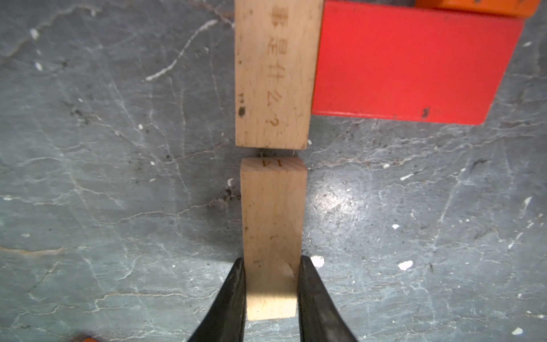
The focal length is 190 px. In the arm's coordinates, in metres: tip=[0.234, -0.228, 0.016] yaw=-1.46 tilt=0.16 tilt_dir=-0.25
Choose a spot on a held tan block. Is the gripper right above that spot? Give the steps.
Held tan block: at (272, 219)
Where the gripper would land: (273, 271)
Gap right in the image ≈ -0.001 m
Gap up in the image ≈ 0.034 m
Image right, in the arm's axes = (cos(yaw), sin(yaw)) = (cos(-1.46), sin(-1.46)) = (0.111, -0.994)
Image up, in the arm's axes = (-sin(yaw), cos(yaw)) = (0.994, 0.111)
Move = gap right * image right + gap up * image up = -0.001 * (0.111, -0.994) + 0.034 * (0.994, 0.111) = (0.034, 0.005) m
Target = tip + move = (0.234, -0.228) + (0.034, 0.005) = (0.268, -0.223) m
Length of the move = sqrt(0.034^2 + 0.005^2) = 0.034 m
Lined up (within 0.02 m)? 0.034 >= 0.02, so no
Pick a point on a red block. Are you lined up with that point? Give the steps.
Red block: at (408, 65)
Where the gripper would land: (273, 271)
Gap right in the image ≈ 0.041 m
Gap up in the image ≈ 0.086 m
Image right, in the arm's axes = (cos(yaw), sin(yaw)) = (cos(-1.46), sin(-1.46)) = (0.111, -0.994)
Image up, in the arm's axes = (-sin(yaw), cos(yaw)) = (0.994, 0.111)
Move = gap right * image right + gap up * image up = 0.041 * (0.111, -0.994) + 0.086 * (0.994, 0.111) = (0.090, -0.031) m
Target = tip + move = (0.234, -0.228) + (0.090, -0.031) = (0.324, -0.259) m
Length of the move = sqrt(0.090^2 + (-0.031)^2) = 0.095 m
Lined up (within 0.02 m)? 0.095 >= 0.02, so no
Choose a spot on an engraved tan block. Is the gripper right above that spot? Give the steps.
Engraved tan block: at (274, 73)
Where the gripper would land: (273, 271)
Gap right in the image ≈ -0.001 m
Gap up in the image ≈ 0.084 m
Image right, in the arm's axes = (cos(yaw), sin(yaw)) = (cos(-1.46), sin(-1.46)) = (0.111, -0.994)
Image up, in the arm's axes = (-sin(yaw), cos(yaw)) = (0.994, 0.111)
Move = gap right * image right + gap up * image up = -0.001 * (0.111, -0.994) + 0.084 * (0.994, 0.111) = (0.083, 0.010) m
Target = tip + move = (0.234, -0.228) + (0.083, 0.010) = (0.317, -0.218) m
Length of the move = sqrt(0.083^2 + 0.010^2) = 0.084 m
Lined up (within 0.02 m)? 0.084 >= 0.02, so no
